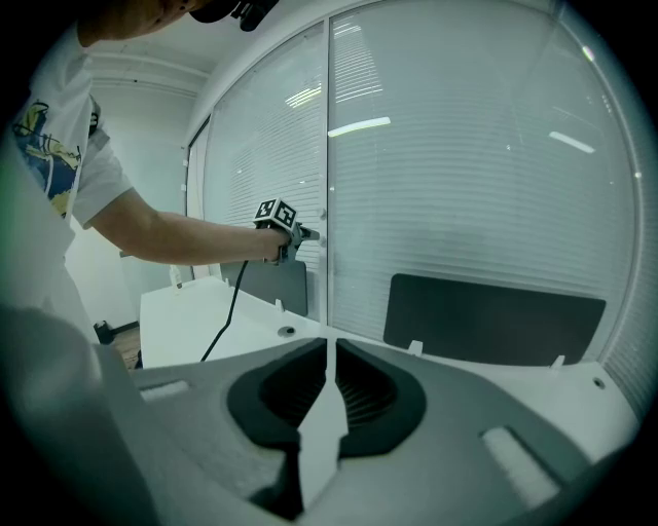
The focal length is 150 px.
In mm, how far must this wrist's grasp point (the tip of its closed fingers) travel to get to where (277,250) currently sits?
279

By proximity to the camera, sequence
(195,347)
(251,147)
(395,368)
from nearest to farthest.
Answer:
(395,368), (195,347), (251,147)

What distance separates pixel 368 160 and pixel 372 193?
0.106 meters

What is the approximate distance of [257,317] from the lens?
0.597 metres

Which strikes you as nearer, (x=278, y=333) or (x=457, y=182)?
(x=457, y=182)

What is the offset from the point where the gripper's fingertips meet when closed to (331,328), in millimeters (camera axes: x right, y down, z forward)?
(16, 192, 442)

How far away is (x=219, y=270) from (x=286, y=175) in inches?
33.30

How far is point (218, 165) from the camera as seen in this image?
852 millimetres

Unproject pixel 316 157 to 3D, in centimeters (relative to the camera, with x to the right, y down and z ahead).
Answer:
(-4.6, -37.2, 49.0)

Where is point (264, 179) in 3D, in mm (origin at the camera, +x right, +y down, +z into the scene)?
(-296, -381, 634)

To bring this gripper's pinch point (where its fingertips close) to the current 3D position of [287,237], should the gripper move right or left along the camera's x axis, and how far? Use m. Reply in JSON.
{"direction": "left", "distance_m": 0.093}

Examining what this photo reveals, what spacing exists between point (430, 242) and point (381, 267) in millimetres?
154

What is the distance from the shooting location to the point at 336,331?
0.532 m

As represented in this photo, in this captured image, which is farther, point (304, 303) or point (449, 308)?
point (304, 303)

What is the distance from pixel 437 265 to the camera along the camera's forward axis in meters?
0.370

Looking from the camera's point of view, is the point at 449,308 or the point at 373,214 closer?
the point at 449,308

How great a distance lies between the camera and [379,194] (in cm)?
42.0

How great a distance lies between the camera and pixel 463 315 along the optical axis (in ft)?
1.042

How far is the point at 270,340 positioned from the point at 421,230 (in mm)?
579

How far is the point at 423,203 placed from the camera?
0.366 metres

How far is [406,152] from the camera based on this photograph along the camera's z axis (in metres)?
0.357

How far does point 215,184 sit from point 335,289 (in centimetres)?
111.6

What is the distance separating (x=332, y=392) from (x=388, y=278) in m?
0.337

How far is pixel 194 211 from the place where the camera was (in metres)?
1.296

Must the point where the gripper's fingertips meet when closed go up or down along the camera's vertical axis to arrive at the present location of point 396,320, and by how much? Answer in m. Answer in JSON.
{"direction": "down", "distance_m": 0.116}

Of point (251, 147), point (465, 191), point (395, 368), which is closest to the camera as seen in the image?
point (395, 368)

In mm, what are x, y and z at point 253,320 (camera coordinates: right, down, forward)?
(-313, 239, 583)
